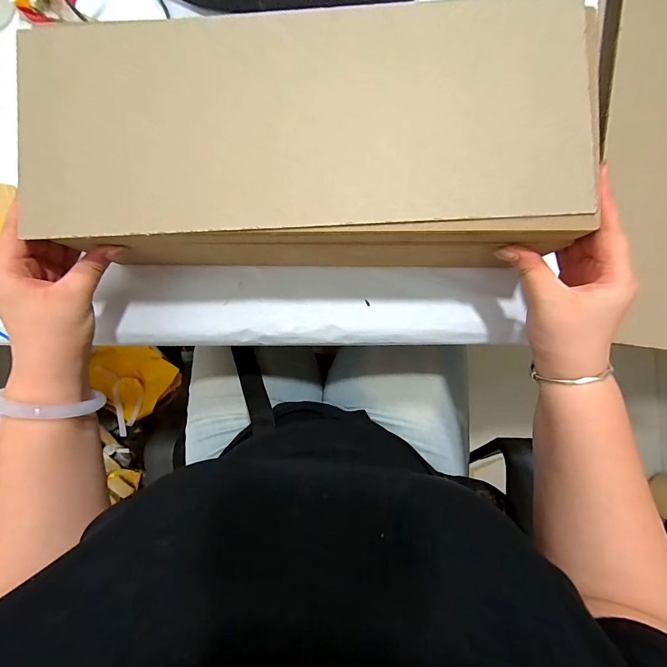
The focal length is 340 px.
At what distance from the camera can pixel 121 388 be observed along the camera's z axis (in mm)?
824

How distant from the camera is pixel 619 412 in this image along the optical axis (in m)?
0.30

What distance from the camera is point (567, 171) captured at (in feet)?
0.84

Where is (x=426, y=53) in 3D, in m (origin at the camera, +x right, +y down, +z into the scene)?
(0.069, -0.209, 0.256)

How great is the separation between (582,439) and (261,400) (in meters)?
0.36

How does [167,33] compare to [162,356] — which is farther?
[162,356]

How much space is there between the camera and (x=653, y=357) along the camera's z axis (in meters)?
1.10

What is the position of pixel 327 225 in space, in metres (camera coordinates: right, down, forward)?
(-0.005, -0.081, 0.258)

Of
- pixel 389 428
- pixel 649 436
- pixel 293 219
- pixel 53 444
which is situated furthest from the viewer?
pixel 649 436

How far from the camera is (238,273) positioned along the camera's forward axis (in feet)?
1.22

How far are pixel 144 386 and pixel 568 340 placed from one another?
0.85m

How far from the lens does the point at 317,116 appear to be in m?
0.27

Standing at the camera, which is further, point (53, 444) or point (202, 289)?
point (202, 289)

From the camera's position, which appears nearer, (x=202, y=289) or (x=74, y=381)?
(x=74, y=381)

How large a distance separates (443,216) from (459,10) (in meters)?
0.15

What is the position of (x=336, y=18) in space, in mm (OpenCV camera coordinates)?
(1, -238, 257)

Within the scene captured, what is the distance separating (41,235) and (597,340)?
0.45 m

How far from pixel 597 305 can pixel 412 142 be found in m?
0.19

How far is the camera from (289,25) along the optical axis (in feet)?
0.87

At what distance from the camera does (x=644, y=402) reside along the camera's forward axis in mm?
1112

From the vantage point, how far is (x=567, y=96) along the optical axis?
0.833 feet

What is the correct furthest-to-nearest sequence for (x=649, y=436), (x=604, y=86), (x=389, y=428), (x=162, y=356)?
1. (x=649, y=436)
2. (x=162, y=356)
3. (x=389, y=428)
4. (x=604, y=86)

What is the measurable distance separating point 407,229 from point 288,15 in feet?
0.63
